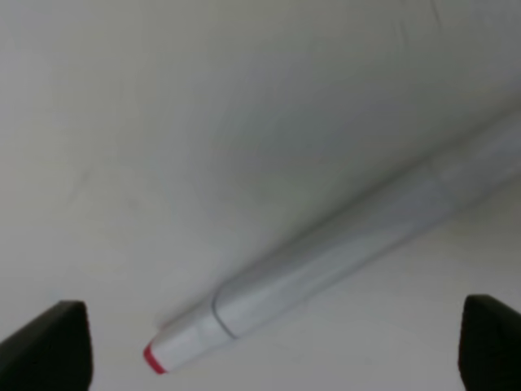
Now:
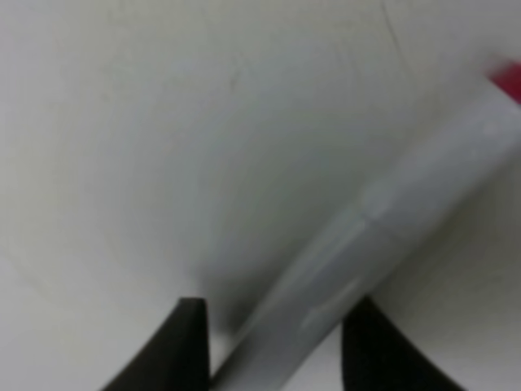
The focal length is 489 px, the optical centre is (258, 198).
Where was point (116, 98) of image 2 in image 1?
[215, 57]
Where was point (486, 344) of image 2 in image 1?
[486, 263]
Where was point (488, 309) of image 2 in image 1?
[489, 233]
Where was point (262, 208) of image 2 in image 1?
[317, 147]
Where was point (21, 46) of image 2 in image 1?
[148, 14]
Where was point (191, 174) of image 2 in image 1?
[265, 118]
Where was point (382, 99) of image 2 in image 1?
[416, 63]
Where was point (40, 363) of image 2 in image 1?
[127, 272]
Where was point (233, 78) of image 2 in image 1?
[304, 44]
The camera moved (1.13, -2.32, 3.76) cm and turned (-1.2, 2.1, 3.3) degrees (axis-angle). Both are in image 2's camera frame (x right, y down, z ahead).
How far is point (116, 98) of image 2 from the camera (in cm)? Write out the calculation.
In image 1: (215, 57)
Lens distortion: small
With the camera's turn undone = (215, 57) rotated by (1.2, -2.1, -3.3) degrees = (188, 48)
Disparity in x = 188 - 116 = 72 px
Pixels from centre = 188 - 258 = -70 px
Depth = (focal length · move right - pixels from centre · move ahead) / disparity = (489 · 1.13 - (-70) · 3.76) / 72 = (552.57 - (-263.2)) / 72 = 815.77 / 72 = 11.3 cm
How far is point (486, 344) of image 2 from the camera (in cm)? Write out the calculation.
In image 1: (486, 263)
Lens distortion: small
With the camera's turn undone = (486, 263) rotated by (1.2, -2.1, -3.3) degrees = (467, 239)
Disparity in y = 239 - 344 = -105 px
Pixels from centre = 239 - 198 = 41 px
Depth = (focal length · move down - pixels from centre · move ahead) / disparity = (489 · (-2.32) - 41 · 3.76) / (-105) = (-1134.48 - 154.16) / (-105) = -1288.64 / (-105) = 12.3 cm
